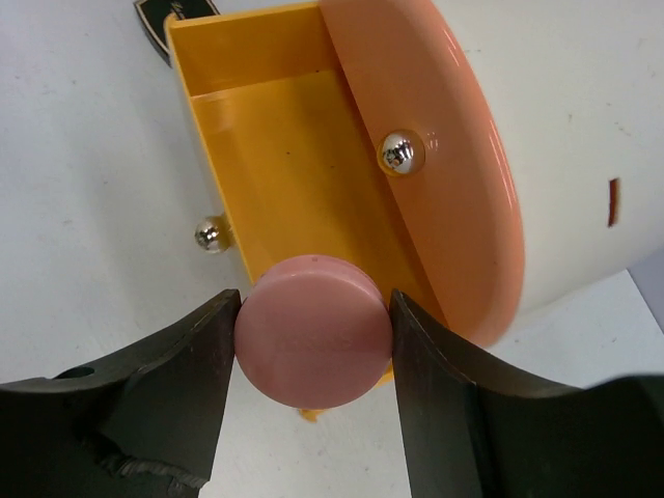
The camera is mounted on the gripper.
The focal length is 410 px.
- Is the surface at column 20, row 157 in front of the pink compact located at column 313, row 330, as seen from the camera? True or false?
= False.
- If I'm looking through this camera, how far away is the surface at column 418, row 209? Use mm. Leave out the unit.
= 207
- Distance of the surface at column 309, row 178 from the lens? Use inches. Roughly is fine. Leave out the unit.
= 12
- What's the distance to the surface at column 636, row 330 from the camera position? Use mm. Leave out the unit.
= 474
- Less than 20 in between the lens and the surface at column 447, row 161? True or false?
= True.
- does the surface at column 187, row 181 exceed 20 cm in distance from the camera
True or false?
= True.
